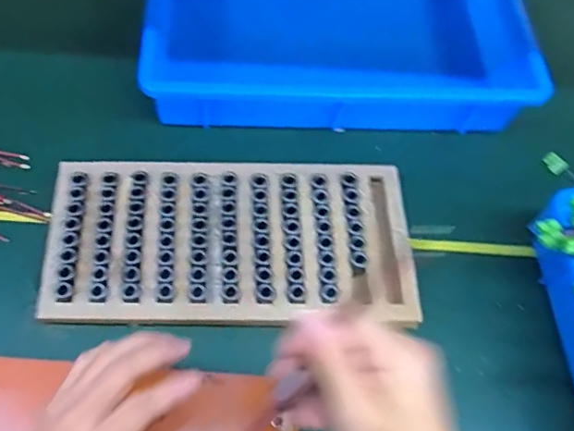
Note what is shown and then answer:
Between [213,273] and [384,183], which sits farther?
[384,183]

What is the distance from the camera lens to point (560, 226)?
0.494 meters

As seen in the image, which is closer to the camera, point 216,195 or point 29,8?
point 216,195

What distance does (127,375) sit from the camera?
0.352 m

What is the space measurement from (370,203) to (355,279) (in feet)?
0.275

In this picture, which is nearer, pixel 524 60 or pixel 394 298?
pixel 394 298

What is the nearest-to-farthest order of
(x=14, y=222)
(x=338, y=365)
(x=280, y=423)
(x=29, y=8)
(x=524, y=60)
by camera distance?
(x=338, y=365), (x=280, y=423), (x=14, y=222), (x=524, y=60), (x=29, y=8)

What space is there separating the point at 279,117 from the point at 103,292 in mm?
269

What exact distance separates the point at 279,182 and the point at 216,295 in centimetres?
13.9

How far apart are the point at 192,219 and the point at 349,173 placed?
0.173 metres

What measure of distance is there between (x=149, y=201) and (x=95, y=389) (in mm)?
215

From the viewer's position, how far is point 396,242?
1.767ft

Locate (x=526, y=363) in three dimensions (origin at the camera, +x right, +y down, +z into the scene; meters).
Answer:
(0.223, 0.140, 0.514)

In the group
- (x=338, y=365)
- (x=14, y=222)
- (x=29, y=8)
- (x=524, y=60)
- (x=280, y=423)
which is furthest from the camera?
(x=29, y=8)

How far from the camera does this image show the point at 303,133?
2.037 feet

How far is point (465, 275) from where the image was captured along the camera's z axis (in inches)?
21.28

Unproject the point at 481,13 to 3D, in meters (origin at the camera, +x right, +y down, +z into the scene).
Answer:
(0.236, -0.248, 0.693)

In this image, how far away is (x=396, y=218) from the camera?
1.814 ft

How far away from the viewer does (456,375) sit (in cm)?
50.4

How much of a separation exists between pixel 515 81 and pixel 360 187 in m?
0.206

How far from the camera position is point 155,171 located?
533 mm

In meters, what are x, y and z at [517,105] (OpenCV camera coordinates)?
(0.242, -0.116, 0.598)

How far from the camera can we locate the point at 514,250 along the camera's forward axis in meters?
0.572
